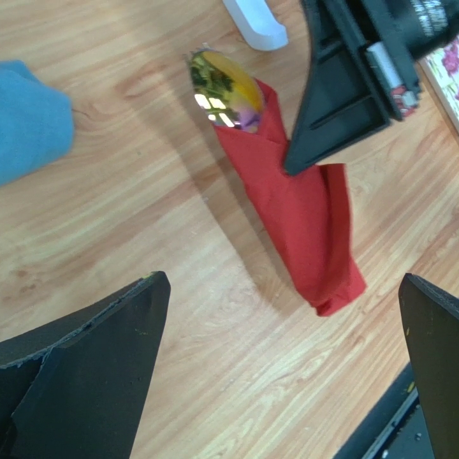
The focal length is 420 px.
(1) Could you estimate how far the red paper napkin located at (301, 203) is from the fingertips of the gripper?
Solution: 167 millimeters
